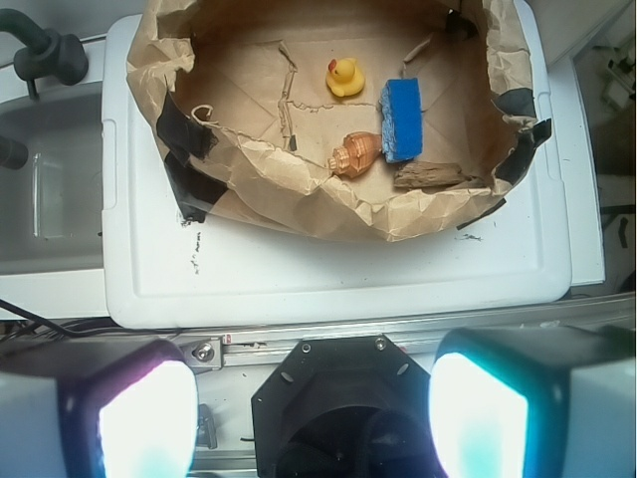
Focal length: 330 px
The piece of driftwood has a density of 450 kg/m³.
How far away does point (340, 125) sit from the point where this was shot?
29cm.
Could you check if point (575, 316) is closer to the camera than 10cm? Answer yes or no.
No.
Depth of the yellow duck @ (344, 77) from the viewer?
27cm.
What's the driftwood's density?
The driftwood's density is 450 kg/m³.
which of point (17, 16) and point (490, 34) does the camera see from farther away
Point (17, 16).
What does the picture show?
A robot's gripper camera looks down at a brown paper bag on a white plastic surface, with a rubber duck, a blue sponge-like block, a shell and a piece of wood inside.
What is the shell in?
The brown paper bag.
